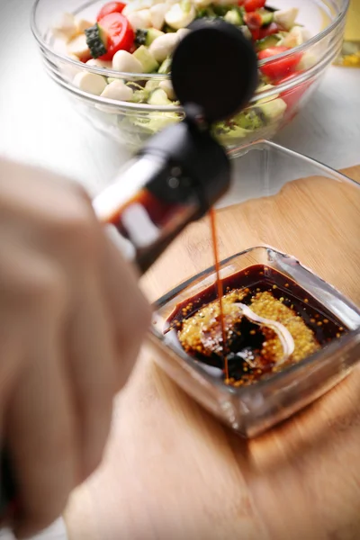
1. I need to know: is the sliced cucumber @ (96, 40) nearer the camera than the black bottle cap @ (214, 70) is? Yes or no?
No
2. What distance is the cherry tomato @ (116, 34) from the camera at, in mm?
Measured from the camera, the cherry tomato @ (116, 34) is 587 mm away.
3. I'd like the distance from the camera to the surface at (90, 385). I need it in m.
The estimated depth of the surface at (90, 385) from the camera is 0.322 m.
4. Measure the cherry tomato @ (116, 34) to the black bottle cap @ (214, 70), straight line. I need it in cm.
Measured in 3D, the distance from the cherry tomato @ (116, 34) to the black bottle cap @ (214, 70) is 25.0 cm.
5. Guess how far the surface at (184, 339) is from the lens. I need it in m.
From the viewpoint of this photo, the surface at (184, 339) is 0.474 m away.
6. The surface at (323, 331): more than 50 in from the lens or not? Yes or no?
No
